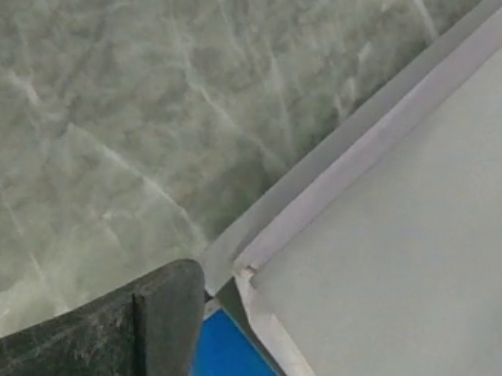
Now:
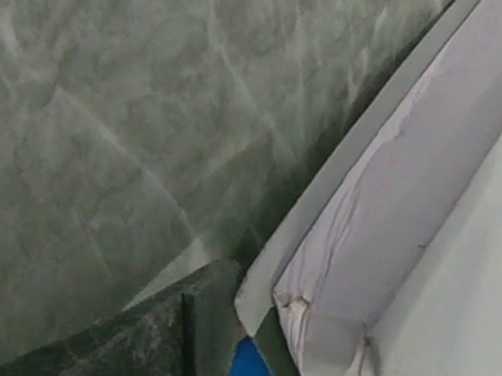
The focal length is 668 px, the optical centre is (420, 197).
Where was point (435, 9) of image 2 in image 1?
[430, 38]
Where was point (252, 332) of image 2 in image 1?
[214, 291]
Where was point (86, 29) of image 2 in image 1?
[86, 85]
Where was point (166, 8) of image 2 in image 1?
[149, 65]
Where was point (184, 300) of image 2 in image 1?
on the gripper
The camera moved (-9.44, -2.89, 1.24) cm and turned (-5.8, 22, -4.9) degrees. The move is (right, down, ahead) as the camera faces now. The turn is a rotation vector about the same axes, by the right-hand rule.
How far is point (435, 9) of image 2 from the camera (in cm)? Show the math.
Same point in image 1: (430, 38)
Lens distortion: small
With the camera's turn undone = (430, 38) rotated by (5.8, -22, 4.9) degrees = (177, -60)
Parallax in x = 177 - 435 = -258 px
Pixels from centre = 177 - 420 = -243 px
Depth = (focal length · move right - pixels from centre · move ahead) / parallax = (668 · (-9.44) - (-243) · 1.24) / (-258) = (-6305.92 - (-301.32)) / (-258) = -6004.6 / (-258) = 23.3 cm
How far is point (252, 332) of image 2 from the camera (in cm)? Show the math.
Same point in image 1: (214, 291)
Lens distortion: small
With the camera's turn undone = (214, 291) rotated by (5.8, -22, 4.9) degrees = (-126, 201)
Parallax in x = -126 - 252 = -378 px
Pixels from centre = -126 - 420 = -546 px
Depth = (focal length · move right - pixels from centre · move ahead) / parallax = (668 · (-9.44) - (-546) · 1.24) / (-378) = (-6305.92 - (-677.04)) / (-378) = -5628.88 / (-378) = 14.9 cm
